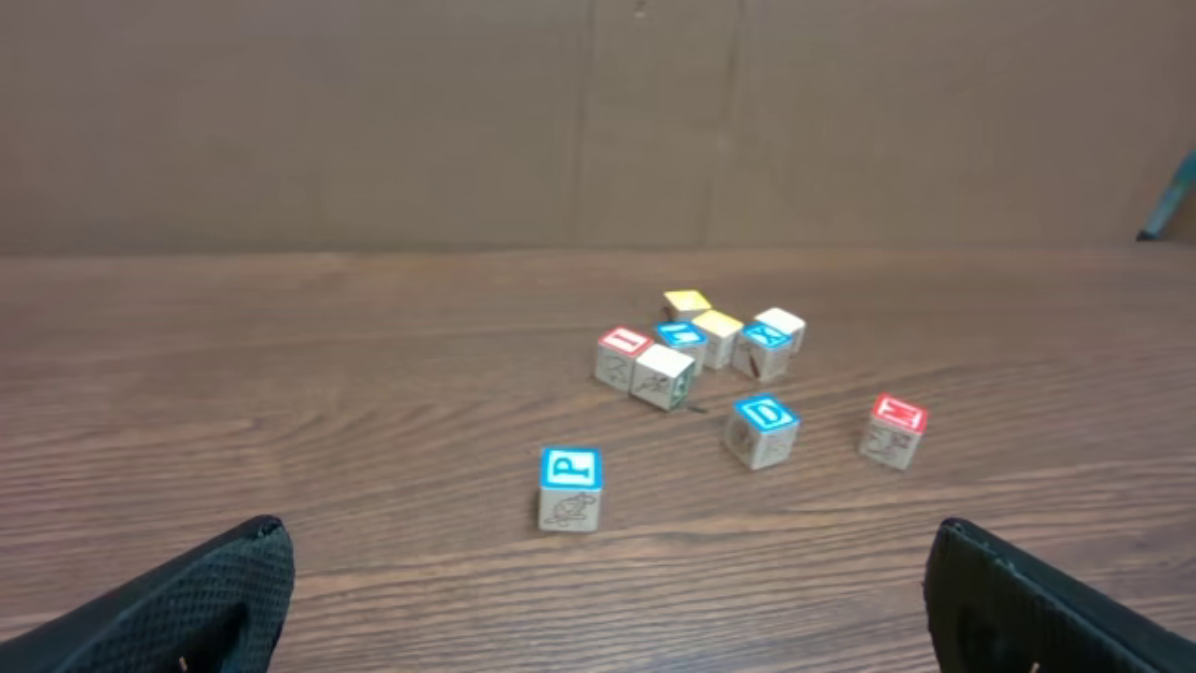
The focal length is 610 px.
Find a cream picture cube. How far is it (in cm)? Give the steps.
Pixel: (570, 466)
Opposite edges: (568, 532), (573, 448)
Apparent span = √((573 − 568)² + (532 − 448)²) = 84 px
Real span ≈ 4.2 cm
Depth = focal length × real span / apparent span = 610 × 4.2 / 84 = 30.5 cm
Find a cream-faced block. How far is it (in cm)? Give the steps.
Pixel: (662, 376)
Opposite edges: (636, 366), (688, 387)
Apparent span = √((688 − 636)² + (387 − 366)²) = 56 px
Real span ≈ 3.7 cm
Depth = focal length × real span / apparent span = 610 × 3.7 / 56 = 40.3 cm
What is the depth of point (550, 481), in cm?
30.0
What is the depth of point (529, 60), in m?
0.540
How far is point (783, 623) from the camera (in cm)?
27.7
